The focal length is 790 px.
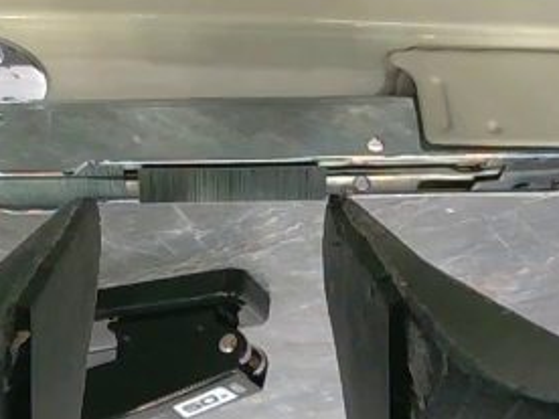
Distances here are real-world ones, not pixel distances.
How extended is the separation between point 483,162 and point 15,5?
91 mm

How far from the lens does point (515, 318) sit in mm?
93

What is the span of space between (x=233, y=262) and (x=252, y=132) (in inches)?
4.54

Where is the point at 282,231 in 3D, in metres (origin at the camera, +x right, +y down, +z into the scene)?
(0.001, 0.006, 0.238)

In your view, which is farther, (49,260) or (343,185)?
(343,185)

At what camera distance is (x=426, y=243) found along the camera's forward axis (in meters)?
0.25

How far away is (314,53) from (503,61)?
0.116 feet

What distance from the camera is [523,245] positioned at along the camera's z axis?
0.827 ft

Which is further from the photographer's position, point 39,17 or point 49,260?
point 39,17

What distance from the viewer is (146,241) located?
0.24 m

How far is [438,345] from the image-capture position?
0.271ft

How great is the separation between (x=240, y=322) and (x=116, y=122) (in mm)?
140

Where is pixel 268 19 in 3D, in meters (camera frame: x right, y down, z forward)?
(-0.002, -0.035, 0.144)

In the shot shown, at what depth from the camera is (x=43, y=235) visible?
0.12 metres

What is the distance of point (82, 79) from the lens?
0.498 ft

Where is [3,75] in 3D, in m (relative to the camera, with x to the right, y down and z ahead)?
(-0.054, -0.026, 0.150)

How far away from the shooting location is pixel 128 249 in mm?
245

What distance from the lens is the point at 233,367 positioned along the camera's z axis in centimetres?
25.0

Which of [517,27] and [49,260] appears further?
[517,27]

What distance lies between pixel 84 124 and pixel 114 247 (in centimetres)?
10.4

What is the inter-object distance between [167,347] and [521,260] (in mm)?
117
